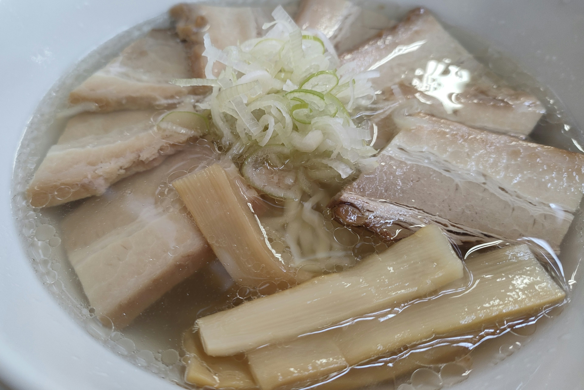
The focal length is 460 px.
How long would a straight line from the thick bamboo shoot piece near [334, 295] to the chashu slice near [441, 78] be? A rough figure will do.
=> 10 centimetres
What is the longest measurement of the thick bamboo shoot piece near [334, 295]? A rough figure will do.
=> 7 centimetres
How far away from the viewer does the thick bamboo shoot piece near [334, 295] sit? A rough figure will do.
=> 12 centimetres
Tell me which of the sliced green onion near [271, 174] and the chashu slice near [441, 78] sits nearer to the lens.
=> The sliced green onion
